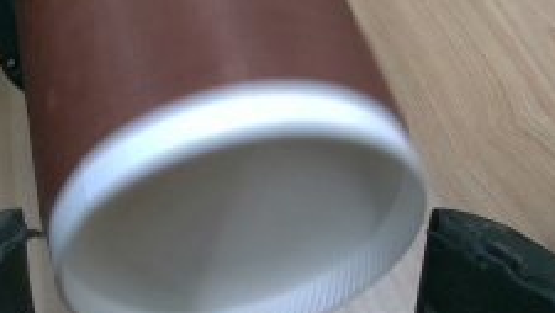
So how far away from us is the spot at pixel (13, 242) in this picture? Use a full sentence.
The spot at pixel (13, 242) sits 8 cm from the camera.

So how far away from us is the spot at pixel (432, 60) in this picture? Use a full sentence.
The spot at pixel (432, 60) sits 28 cm from the camera.

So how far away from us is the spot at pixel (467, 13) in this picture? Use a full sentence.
The spot at pixel (467, 13) sits 31 cm from the camera.

